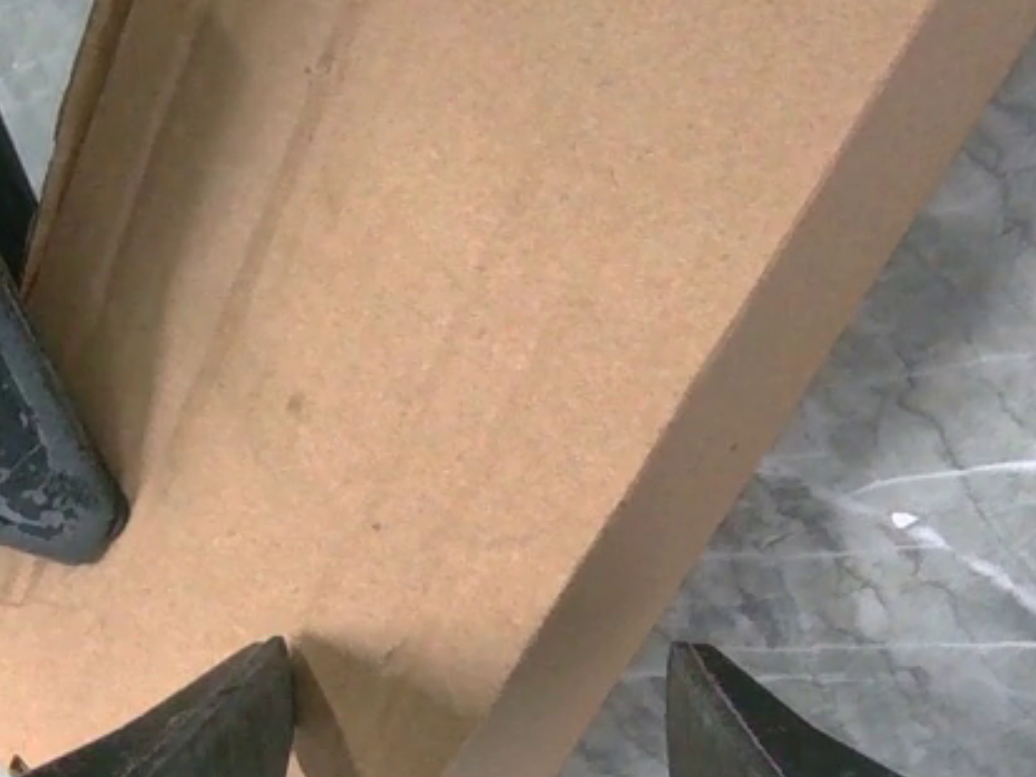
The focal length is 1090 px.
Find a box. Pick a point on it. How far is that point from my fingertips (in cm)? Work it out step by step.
Where the fingertips would meet: pixel (480, 665), depth ≈ 14.9 cm
Box: pixel (494, 255), depth ≈ 12.7 cm
Ahead = object depth - fingertip depth = 12.7 - 14.9 = -2.2 cm
Right of the fingertips ≈ 0.2 cm
Down from the fingertips ≈ -5.0 cm
Distance = √(ahead² + right² + down²) = √((-2.2)² + 0.2² + (-5.0)²) = 5.5 cm
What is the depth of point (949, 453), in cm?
15.5
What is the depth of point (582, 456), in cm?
12.5
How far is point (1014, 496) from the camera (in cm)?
15.3
